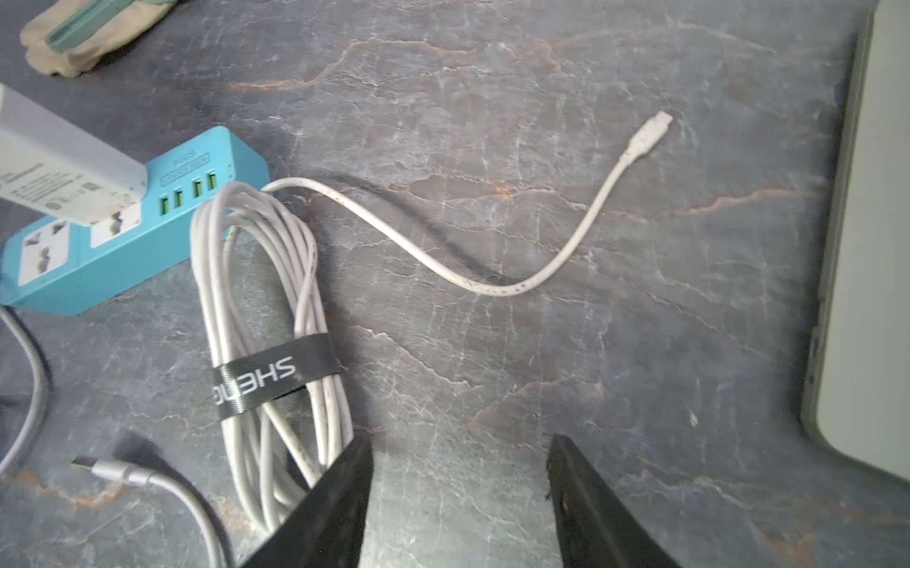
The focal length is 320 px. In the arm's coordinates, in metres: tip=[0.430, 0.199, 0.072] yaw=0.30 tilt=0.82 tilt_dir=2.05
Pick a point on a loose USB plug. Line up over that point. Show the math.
Loose USB plug: at (98, 466)
Where the gripper would land: (477, 440)
Gap right in the picture ≈ -0.210 m
Gap up in the picture ≈ -0.019 m
Picture right, in the arm's axes = (cos(yaw), sin(yaw)) = (cos(0.30), sin(0.30)) = (0.955, 0.296)
Picture up, in the arm's axes = (-sin(yaw), cos(yaw)) = (-0.296, 0.955)
Move = gap right × picture right + gap up × picture up = -0.210 × (0.955, 0.296) + (-0.019) × (-0.296, 0.955) = (-0.195, -0.080) m
Goal = tip + move = (0.430, 0.199) + (-0.195, -0.080) = (0.235, 0.119) m
Distance to move = √((-0.195)² + (-0.080)²) = 0.211 m
Lined up to begin with (within 0.02 m)? 0.211 ≥ 0.02, so no
